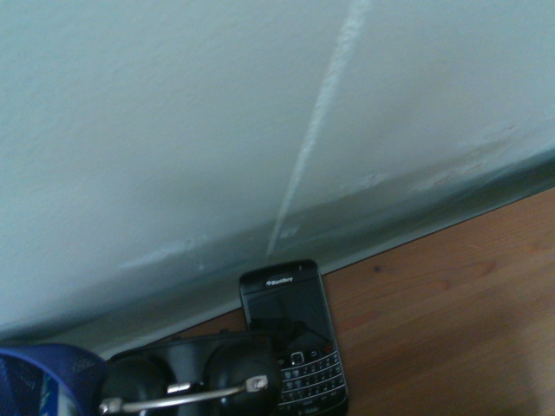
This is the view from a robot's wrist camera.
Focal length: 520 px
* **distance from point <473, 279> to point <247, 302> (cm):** 16
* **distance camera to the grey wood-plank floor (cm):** can't see any grey wood-plank floor
